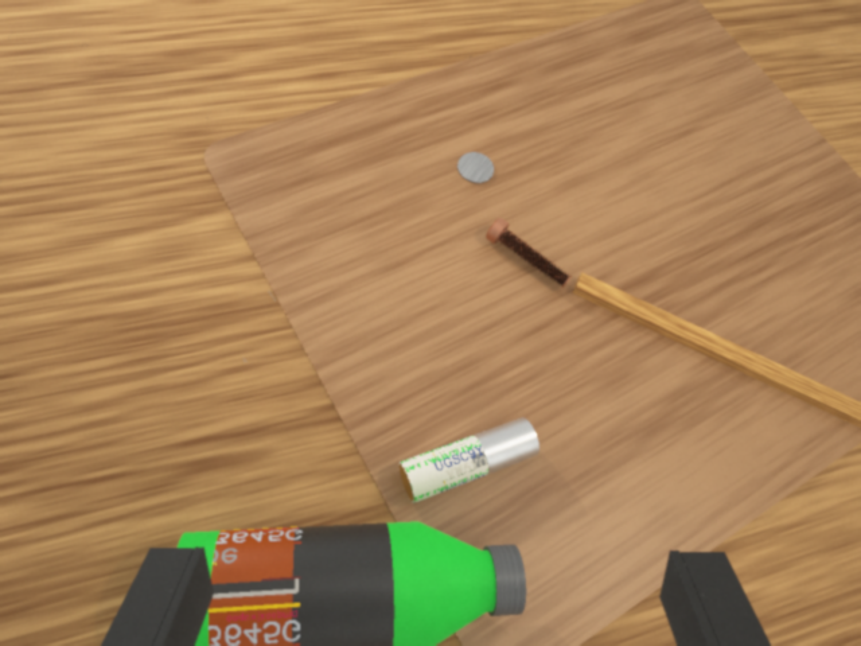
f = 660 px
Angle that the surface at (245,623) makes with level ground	25°
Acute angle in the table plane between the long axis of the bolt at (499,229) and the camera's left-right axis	38°
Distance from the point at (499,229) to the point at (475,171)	54 millimeters
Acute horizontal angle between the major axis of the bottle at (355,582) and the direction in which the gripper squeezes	4°
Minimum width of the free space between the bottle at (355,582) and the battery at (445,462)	14 millimeters
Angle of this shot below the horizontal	64°
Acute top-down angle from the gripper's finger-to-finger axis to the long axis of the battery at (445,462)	22°
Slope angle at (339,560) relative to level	22°
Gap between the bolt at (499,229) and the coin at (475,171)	34 millimeters
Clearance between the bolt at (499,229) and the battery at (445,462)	88 millimeters
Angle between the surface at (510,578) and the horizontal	1°
